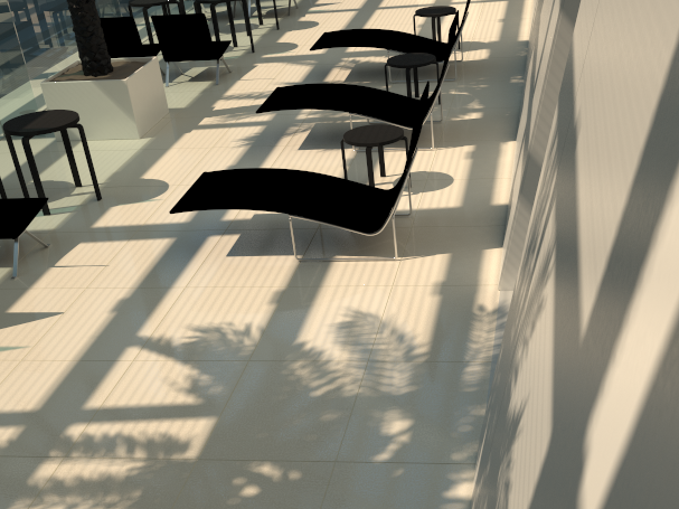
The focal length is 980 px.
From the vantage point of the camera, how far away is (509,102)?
11.6 meters

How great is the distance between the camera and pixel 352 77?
1320cm

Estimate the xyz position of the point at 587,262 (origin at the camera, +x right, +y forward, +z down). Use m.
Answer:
(0.57, 2.22, 0.02)

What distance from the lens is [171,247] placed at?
8.61m

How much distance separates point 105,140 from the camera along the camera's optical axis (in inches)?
460

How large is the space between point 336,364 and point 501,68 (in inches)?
293

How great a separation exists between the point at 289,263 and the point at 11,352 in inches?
87.4

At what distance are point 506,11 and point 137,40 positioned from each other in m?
5.85

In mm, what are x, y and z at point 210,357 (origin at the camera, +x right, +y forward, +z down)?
(-879, 6762, 706)

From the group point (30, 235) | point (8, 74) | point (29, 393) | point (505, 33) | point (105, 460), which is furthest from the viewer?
point (505, 33)

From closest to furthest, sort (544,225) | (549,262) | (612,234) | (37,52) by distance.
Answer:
1. (612,234)
2. (549,262)
3. (544,225)
4. (37,52)

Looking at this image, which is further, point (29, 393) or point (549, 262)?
point (29, 393)

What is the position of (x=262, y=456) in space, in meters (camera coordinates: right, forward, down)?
(-0.45, 5.60, 1.16)

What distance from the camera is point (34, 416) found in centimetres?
629

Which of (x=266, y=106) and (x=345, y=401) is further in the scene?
(x=266, y=106)

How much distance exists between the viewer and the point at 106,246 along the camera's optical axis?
8.78 m

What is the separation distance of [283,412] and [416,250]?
2.47 metres

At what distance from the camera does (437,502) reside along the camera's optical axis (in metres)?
5.02

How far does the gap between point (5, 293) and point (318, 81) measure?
243 inches

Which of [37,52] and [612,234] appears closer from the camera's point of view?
[612,234]

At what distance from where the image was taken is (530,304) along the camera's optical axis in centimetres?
367

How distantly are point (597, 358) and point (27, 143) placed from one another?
8.34 metres

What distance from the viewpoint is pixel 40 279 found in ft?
27.2
